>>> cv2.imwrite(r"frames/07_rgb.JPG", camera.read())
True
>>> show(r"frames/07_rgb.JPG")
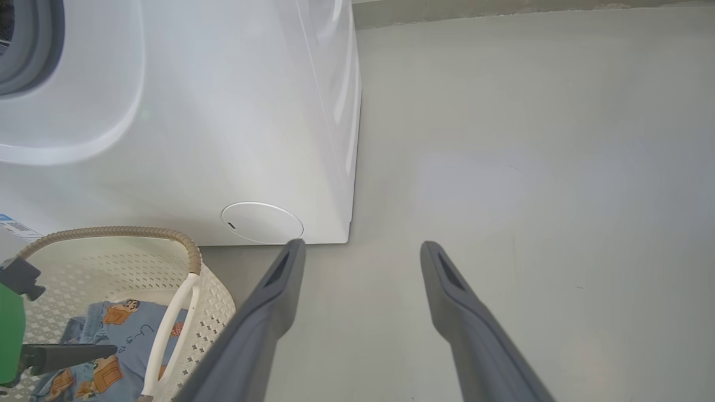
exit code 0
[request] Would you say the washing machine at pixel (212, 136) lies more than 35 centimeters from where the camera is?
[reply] No.
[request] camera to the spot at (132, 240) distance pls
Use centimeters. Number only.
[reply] 32.6
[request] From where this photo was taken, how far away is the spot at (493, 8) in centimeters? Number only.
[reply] 72.6
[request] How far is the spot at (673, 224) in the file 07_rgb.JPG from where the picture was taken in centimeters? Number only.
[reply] 37.6
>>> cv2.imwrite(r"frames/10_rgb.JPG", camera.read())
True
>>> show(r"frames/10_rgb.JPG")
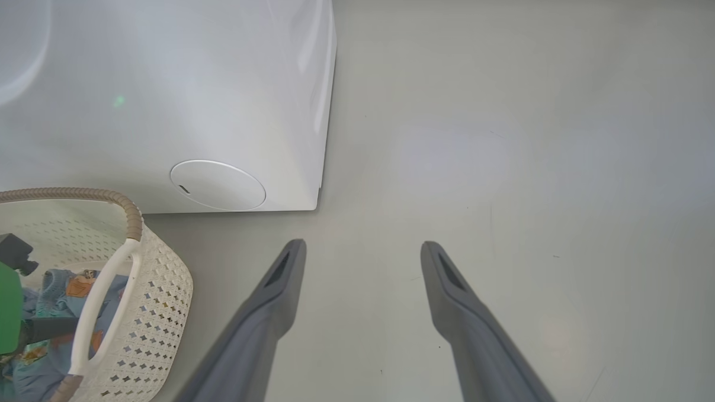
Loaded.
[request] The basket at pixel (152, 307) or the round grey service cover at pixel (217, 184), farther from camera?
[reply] round grey service cover
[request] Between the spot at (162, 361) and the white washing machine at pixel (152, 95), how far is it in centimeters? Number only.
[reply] 25.7
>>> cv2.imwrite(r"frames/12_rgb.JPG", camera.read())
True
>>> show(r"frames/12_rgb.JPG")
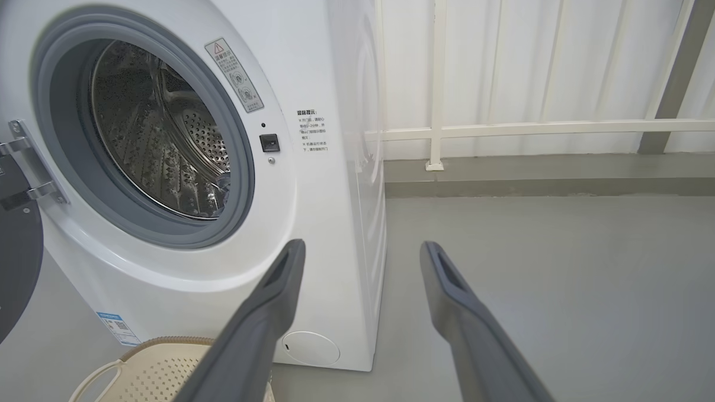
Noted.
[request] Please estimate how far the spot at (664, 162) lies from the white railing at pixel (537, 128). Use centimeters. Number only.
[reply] 47.5
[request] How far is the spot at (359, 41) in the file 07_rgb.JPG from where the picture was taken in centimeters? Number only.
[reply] 74.0
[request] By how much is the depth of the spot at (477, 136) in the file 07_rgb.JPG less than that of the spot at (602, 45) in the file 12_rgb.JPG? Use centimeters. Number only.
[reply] 37.4
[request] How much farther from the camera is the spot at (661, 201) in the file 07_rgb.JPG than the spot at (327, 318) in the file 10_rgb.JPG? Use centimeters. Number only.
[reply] 7.0
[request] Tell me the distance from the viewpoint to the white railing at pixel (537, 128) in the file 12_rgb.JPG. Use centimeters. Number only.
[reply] 99.9
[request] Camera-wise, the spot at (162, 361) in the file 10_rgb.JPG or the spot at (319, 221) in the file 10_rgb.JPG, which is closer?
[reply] spot at (162, 361) in the file 10_rgb.JPG
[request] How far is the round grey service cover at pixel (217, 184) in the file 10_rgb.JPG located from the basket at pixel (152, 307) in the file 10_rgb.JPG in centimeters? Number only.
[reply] 14.3
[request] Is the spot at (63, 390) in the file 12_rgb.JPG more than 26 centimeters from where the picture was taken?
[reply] Yes.
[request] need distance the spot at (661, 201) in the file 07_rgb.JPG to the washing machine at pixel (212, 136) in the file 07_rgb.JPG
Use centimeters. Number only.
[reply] 58.0
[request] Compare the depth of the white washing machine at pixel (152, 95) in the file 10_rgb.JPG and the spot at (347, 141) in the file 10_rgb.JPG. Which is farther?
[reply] spot at (347, 141) in the file 10_rgb.JPG
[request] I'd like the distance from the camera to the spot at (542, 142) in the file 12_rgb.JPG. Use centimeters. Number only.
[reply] 109.9
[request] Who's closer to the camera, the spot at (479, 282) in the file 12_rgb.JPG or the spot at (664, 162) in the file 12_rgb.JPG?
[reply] spot at (479, 282) in the file 12_rgb.JPG
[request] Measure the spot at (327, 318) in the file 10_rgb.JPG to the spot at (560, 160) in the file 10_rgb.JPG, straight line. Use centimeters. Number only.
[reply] 39.5
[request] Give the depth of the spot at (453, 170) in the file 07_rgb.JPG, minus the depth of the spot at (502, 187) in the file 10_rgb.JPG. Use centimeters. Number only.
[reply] 7.0
